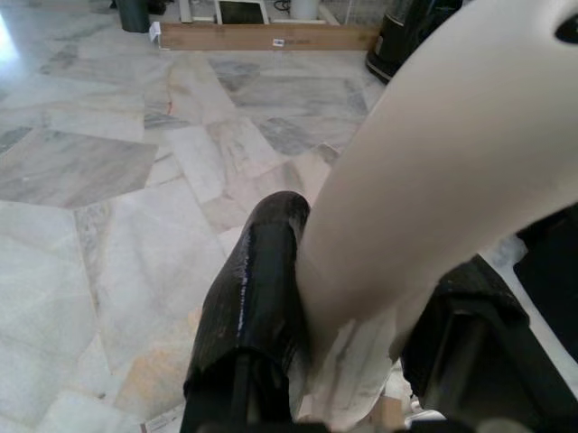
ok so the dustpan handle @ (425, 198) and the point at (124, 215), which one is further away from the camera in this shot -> Probably the point at (124, 215).
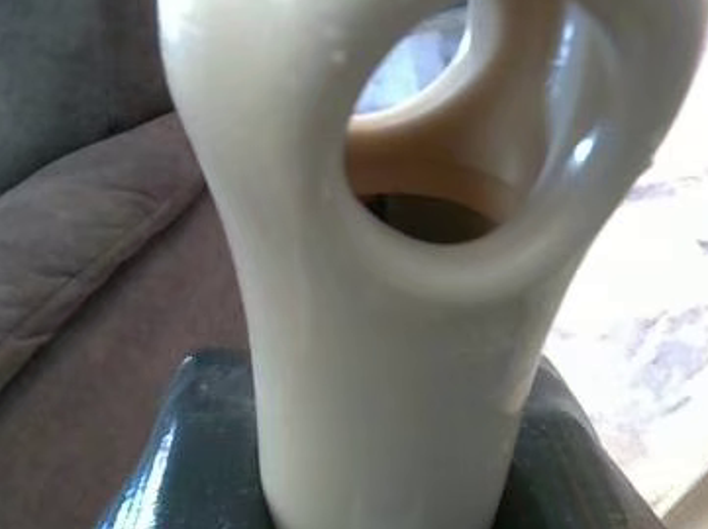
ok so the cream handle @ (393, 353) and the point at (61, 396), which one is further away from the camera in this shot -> Probably the point at (61, 396).
